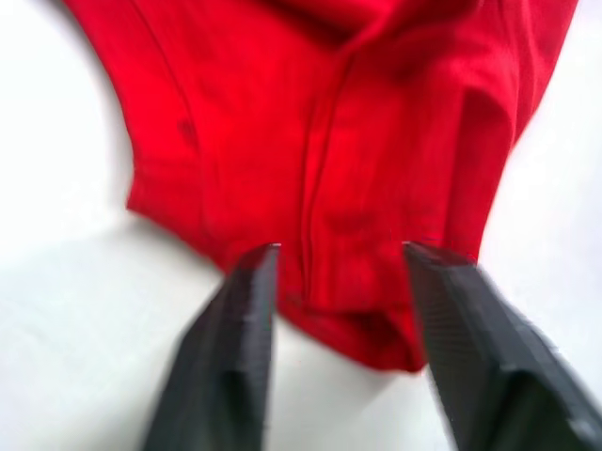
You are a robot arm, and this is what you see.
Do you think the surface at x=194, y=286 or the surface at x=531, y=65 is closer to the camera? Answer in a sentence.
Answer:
Pretty sure it's the surface at x=194, y=286.
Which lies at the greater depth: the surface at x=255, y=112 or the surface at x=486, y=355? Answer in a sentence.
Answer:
The farther one is the surface at x=255, y=112.
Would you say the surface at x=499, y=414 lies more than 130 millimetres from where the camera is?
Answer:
No.
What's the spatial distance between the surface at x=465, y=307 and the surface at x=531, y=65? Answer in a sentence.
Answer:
I get 122 millimetres.
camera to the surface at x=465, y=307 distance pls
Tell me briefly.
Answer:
Around 65 millimetres.
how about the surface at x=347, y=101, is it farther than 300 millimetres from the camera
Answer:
No.
